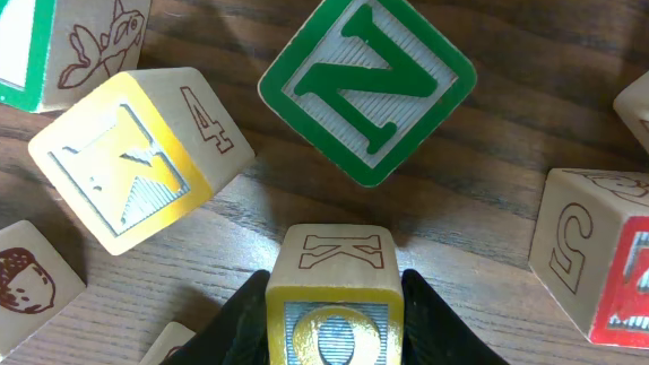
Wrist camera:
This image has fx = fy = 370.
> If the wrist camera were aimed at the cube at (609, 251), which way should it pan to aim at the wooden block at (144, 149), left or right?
left
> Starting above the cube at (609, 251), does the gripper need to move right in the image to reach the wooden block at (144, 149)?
no
